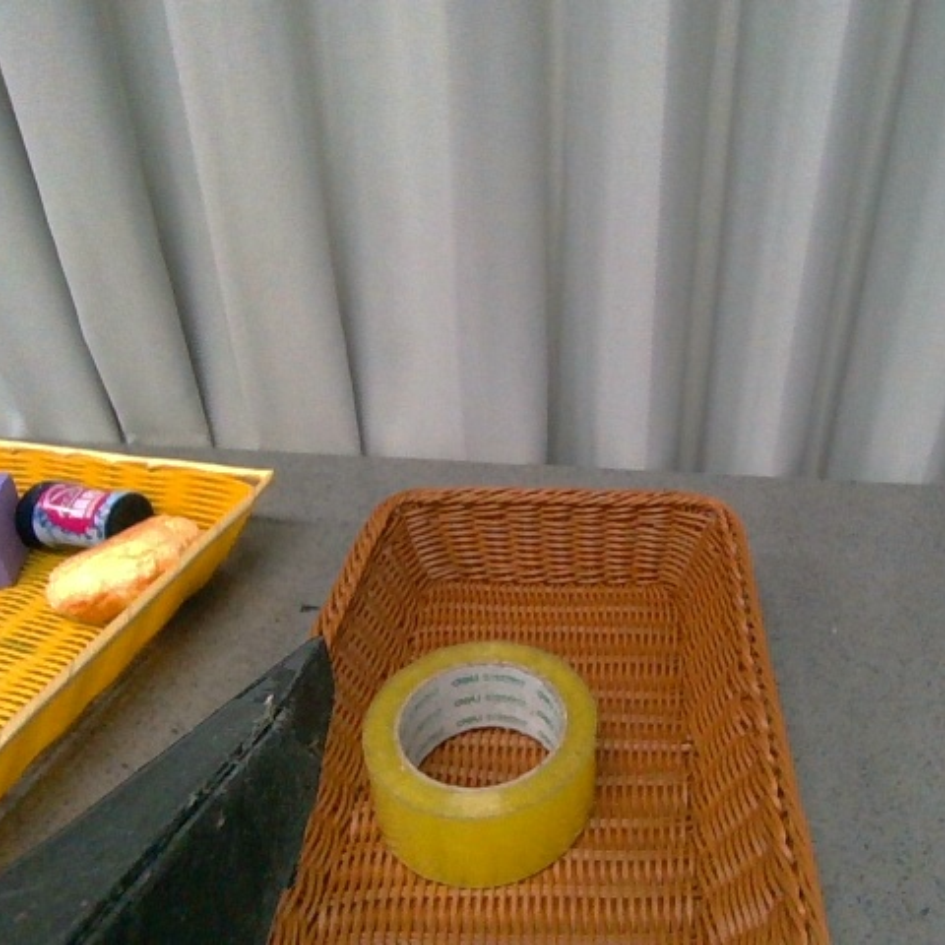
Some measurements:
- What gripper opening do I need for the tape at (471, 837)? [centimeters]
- About 10.0 centimeters.
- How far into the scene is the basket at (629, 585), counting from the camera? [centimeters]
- About 53.7 centimeters.
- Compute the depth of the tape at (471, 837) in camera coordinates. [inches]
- About 12.9 inches.
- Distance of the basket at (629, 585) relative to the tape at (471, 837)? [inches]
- About 9.4 inches.
